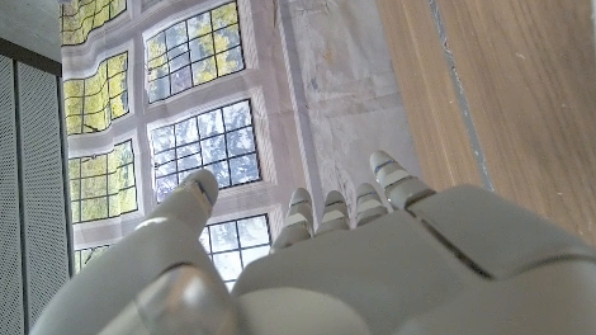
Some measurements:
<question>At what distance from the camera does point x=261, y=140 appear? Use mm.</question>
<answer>Approx. 591 mm</answer>
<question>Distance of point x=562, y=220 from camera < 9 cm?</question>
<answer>No</answer>
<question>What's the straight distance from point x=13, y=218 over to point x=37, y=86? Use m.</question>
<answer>Approx. 0.606 m</answer>
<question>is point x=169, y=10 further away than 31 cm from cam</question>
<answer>Yes</answer>
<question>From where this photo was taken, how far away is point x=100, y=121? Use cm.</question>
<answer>Approx. 77.2 cm</answer>
